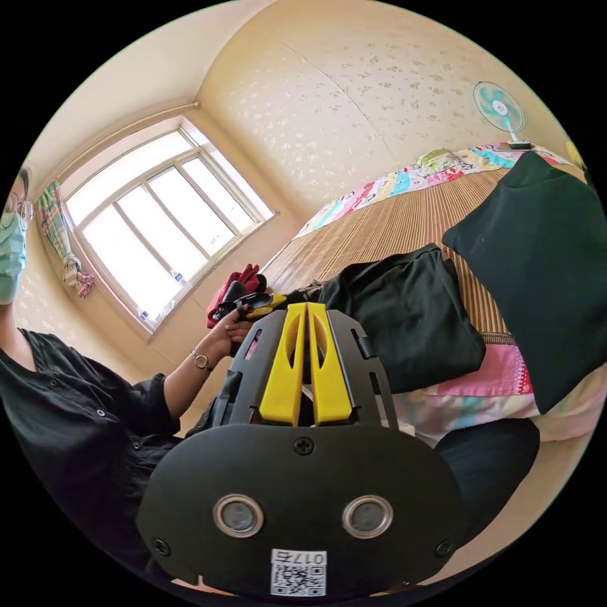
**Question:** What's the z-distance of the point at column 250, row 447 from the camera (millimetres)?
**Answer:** 43 mm

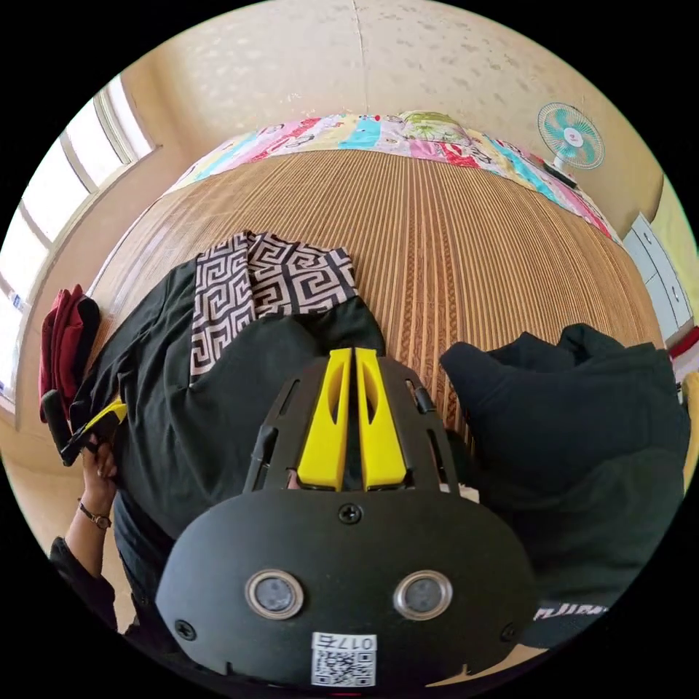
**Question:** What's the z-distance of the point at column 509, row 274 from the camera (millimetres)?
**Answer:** 250 mm

